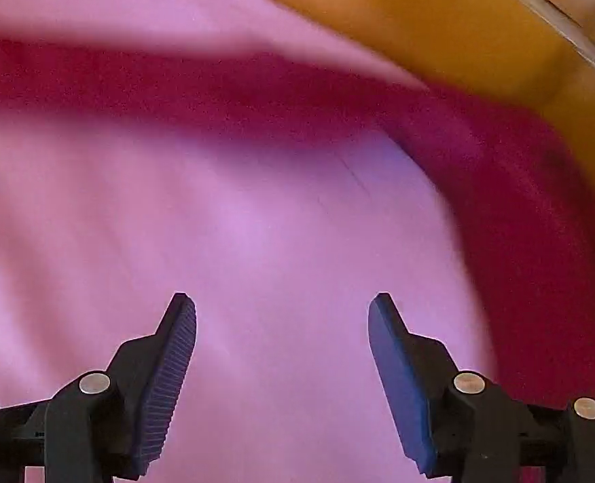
Does the spot at pixel (121, 469) lie farther from the camera than the spot at pixel (438, 105)?
No
Between the spot at pixel (438, 105) and the spot at pixel (121, 469), what's the distance?
14.8 inches
Give me the depth of the spot at pixel (285, 30).
13.5 inches
Depth estimate for the spot at pixel (149, 66), please.
9.7 inches
What's the z-distance of the spot at pixel (355, 174) from the camera?
10.7 inches
Camera distance of the spot at pixel (468, 254)?
10.5 inches
